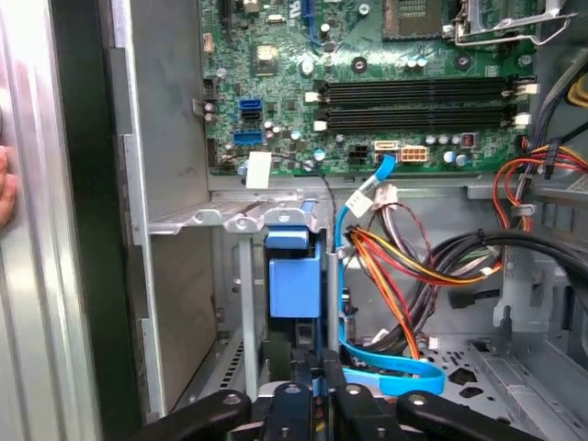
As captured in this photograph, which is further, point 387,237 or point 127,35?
point 387,237

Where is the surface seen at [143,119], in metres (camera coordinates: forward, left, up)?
(0.200, 0.083, 0.058)

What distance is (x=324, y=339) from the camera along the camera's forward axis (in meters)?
0.172

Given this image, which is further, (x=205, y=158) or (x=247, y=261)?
(x=205, y=158)

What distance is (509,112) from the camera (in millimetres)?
258

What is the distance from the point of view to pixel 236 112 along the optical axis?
282 millimetres

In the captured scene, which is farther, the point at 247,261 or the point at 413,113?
the point at 413,113

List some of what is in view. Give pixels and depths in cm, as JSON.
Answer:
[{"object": "blue-railed silver disk", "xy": [294, 286], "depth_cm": 15.6}]

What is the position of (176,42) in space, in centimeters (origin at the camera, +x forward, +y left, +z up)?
(23.9, 7.8, 12.1)

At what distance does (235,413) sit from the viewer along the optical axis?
9.8cm

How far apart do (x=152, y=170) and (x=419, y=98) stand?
0.634ft

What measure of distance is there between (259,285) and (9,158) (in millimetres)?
298

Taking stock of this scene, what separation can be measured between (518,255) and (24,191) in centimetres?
40.9

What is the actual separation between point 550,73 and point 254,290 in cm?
27.4

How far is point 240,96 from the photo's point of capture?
0.281 m

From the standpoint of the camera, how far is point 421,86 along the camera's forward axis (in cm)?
26.5

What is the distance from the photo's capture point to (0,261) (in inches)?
13.47

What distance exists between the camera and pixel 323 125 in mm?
258
